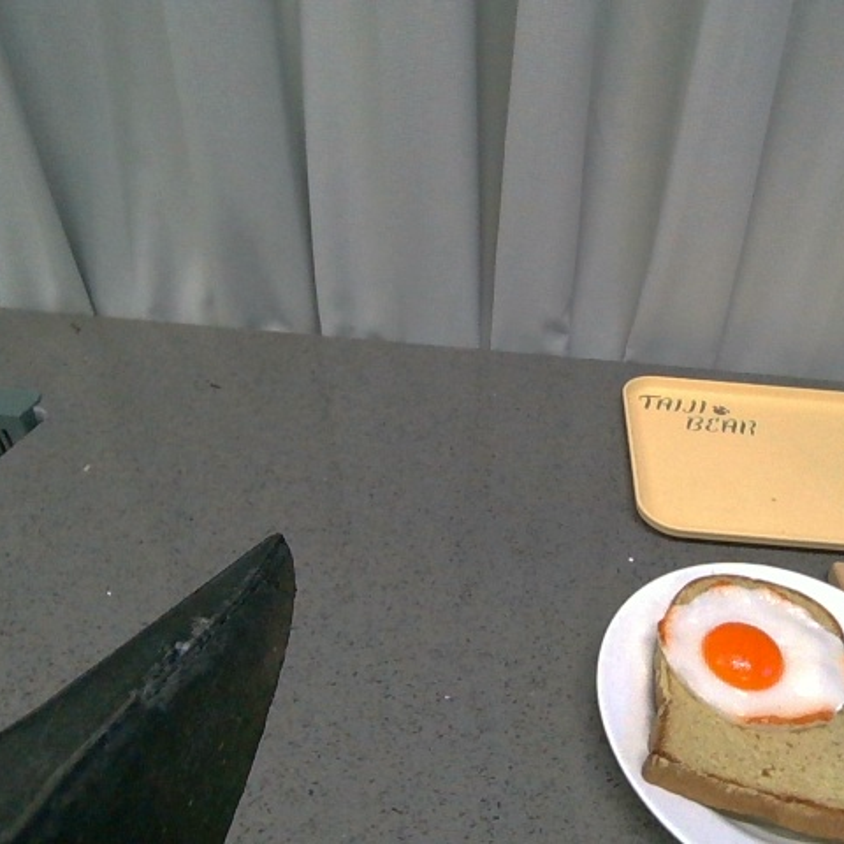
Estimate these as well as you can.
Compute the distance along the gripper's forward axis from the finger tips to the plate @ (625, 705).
~165 millimeters.
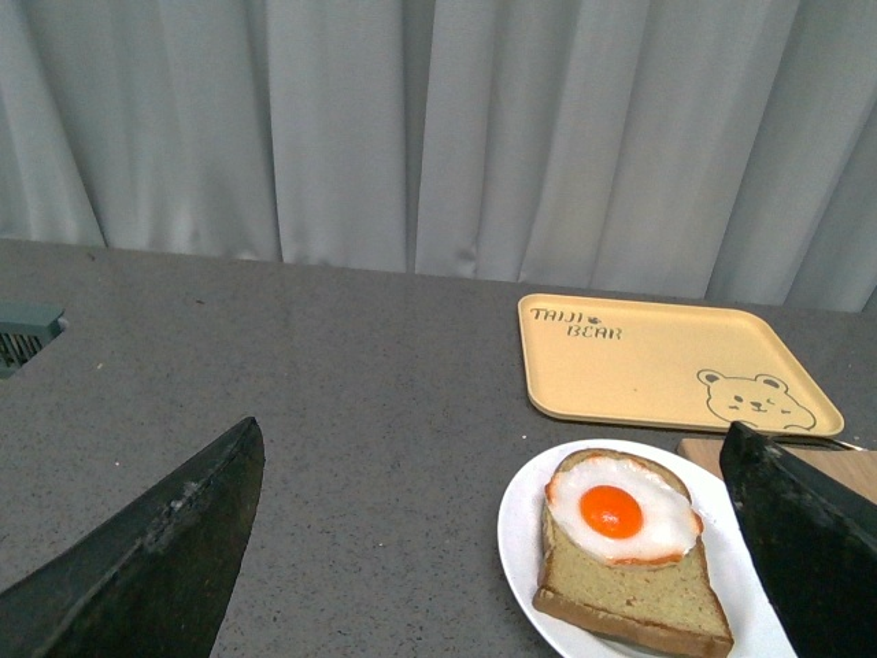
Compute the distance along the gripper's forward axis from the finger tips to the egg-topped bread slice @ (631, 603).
~120 millimeters.
